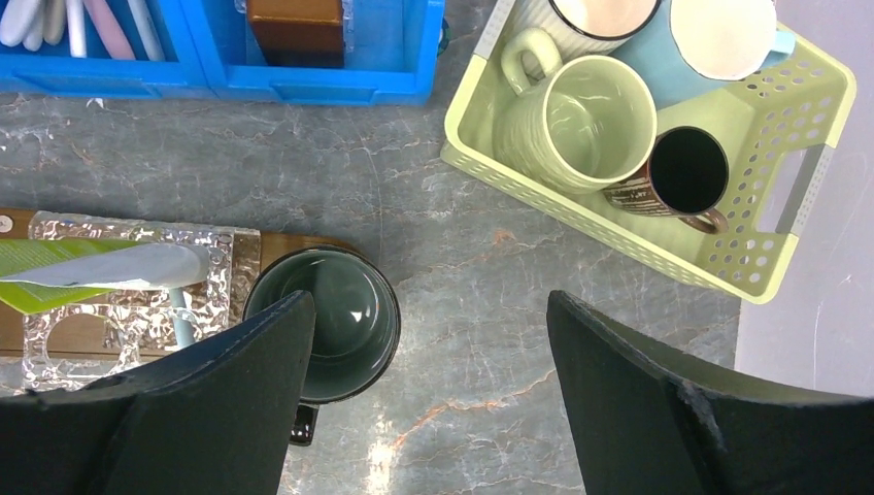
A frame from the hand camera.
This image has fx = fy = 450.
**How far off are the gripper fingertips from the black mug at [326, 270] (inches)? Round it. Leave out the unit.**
8

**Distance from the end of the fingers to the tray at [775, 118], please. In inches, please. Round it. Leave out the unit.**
17

